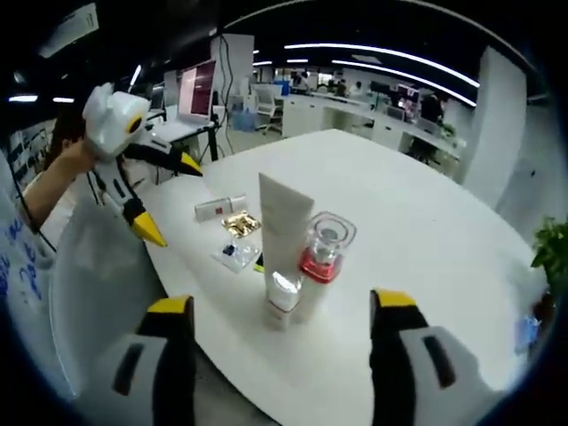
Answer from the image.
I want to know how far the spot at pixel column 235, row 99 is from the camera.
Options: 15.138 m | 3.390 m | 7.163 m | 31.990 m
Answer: 3.390 m
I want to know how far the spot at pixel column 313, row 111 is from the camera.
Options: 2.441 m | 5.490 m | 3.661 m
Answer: 2.441 m
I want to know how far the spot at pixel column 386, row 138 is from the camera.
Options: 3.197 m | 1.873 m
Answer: 1.873 m
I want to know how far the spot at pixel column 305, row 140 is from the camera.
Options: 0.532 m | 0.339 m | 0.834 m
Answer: 0.834 m
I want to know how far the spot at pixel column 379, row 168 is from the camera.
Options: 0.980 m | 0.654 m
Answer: 0.654 m
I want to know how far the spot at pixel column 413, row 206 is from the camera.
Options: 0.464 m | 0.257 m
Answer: 0.464 m
